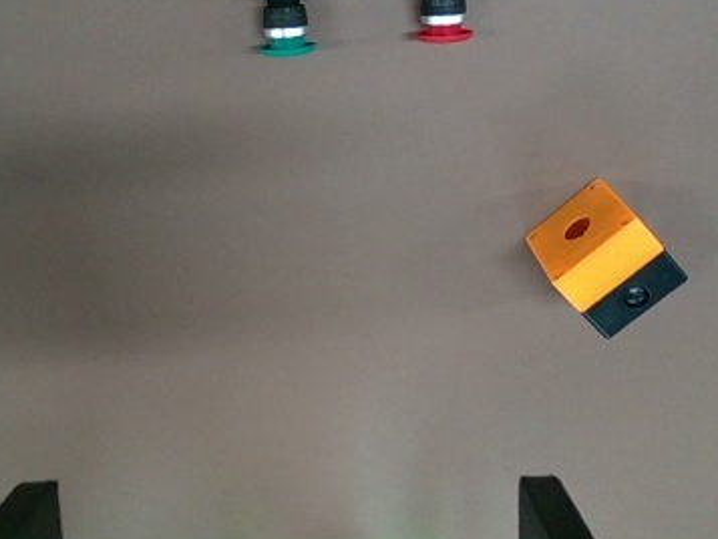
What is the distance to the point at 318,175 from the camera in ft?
1.850

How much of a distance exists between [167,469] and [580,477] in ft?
1.199

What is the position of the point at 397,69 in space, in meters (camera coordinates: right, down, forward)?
(0.026, -0.138, 0.530)

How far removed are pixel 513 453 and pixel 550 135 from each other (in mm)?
293

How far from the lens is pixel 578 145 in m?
0.566

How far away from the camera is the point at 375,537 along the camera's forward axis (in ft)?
2.415

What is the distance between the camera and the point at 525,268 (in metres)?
0.611

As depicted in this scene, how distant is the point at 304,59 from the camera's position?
20.58 inches

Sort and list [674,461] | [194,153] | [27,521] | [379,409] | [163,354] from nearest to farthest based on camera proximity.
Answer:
[27,521] → [194,153] → [163,354] → [379,409] → [674,461]

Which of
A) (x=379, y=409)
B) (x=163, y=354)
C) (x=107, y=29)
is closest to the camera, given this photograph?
(x=107, y=29)

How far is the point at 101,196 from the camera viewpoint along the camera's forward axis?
559 millimetres

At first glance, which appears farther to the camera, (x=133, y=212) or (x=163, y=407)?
(x=163, y=407)

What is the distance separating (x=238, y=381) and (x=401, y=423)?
0.144 meters

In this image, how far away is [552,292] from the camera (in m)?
0.624

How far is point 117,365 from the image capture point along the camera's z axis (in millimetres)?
629

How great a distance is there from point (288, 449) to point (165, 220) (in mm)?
234

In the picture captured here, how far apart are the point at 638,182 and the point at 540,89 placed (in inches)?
4.29

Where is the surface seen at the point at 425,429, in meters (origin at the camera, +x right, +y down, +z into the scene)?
(0.056, 0.136, 0.680)

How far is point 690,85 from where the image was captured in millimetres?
549

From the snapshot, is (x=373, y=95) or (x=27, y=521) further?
(x=373, y=95)

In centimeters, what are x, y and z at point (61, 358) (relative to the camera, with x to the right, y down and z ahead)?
(-23.8, 7.1, 62.2)

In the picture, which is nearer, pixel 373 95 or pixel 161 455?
pixel 373 95

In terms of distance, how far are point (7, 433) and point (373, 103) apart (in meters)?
0.410
